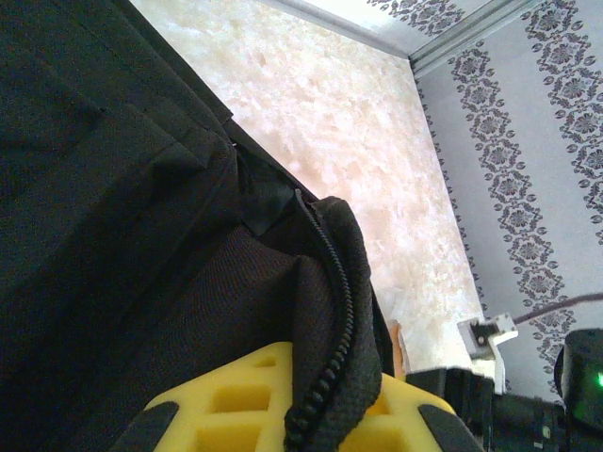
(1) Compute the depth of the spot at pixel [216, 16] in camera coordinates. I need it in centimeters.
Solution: 39.8 centimeters from the camera.
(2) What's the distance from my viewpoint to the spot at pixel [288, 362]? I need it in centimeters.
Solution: The depth is 8.0 centimeters.
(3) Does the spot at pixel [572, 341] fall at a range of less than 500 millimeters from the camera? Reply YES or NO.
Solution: YES
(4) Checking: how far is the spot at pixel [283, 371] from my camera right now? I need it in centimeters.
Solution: The spot at pixel [283, 371] sits about 7.5 centimeters away.
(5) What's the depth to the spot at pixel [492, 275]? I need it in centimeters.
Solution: The depth is 70.1 centimeters.
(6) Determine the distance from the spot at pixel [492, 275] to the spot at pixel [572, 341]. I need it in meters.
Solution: Roughly 0.426 meters.
